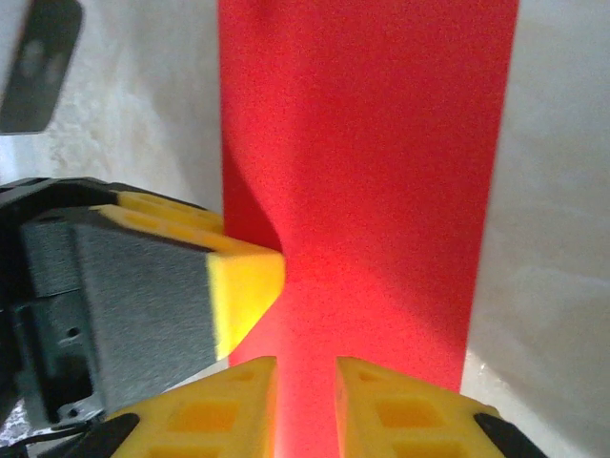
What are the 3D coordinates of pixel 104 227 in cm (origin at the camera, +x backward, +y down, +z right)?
(-9.7, -0.1, -5.2)

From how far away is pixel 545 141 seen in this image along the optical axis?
7.8 cm

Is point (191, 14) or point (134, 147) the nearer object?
point (191, 14)

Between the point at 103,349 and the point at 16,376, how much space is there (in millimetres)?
25

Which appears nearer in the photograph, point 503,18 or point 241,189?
point 503,18

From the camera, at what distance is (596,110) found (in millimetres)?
71

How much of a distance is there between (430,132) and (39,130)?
0.11 meters

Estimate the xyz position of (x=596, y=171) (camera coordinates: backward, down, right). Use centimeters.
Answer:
(-7.2, -1.2, 5.7)

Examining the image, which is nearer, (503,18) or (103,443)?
(103,443)

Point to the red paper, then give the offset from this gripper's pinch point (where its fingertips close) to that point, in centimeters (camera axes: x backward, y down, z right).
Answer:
(381, 172), offset (-1.4, -5.3, 2.1)

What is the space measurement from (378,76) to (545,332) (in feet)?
0.25

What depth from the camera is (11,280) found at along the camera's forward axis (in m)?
0.09

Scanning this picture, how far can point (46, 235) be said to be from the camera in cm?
9.5

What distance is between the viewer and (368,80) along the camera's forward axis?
0.345 feet

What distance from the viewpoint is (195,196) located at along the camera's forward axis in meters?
0.19

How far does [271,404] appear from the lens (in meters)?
0.08

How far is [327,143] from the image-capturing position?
0.12 meters
